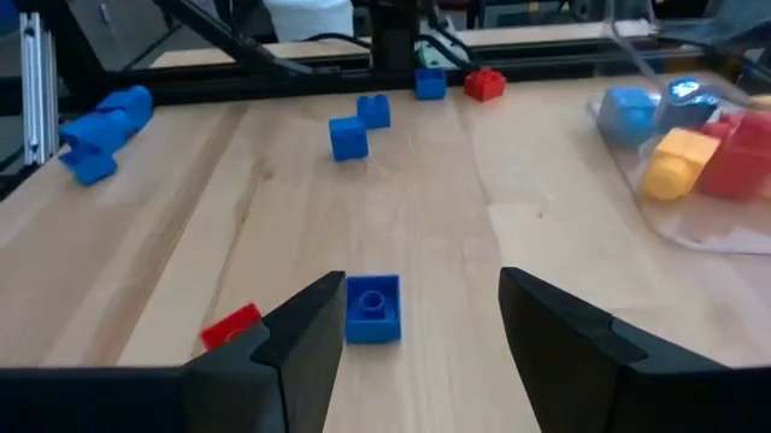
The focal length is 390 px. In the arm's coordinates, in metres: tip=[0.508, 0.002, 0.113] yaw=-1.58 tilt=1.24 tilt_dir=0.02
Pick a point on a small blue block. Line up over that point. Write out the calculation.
Small blue block: pixel (372, 308)
Where the gripper would land: below the picture
Offset right in the picture ≈ -0.026 m
Offset up in the picture ≈ 0.061 m
Picture right, in the arm's axes = (cos(yaw), sin(yaw)) = (cos(-1.58), sin(-1.58)) = (-0.009, -1.000)
Picture up, in the arm's axes = (-sin(yaw), cos(yaw)) = (1.000, -0.009)
Move = offset right × picture right + offset up × picture up = -0.026 × (-0.009, -1.000) + 0.061 × (1.000, -0.009) = (0.061, 0.025) m
Goal = tip + move = (0.508, 0.002) + (0.061, 0.025) = (0.569, 0.027) m
Length of the move = √(0.061² + 0.025²) = 0.066 m
Already lined up (within 0.02 m)? 0.066 ≥ 0.02, so no
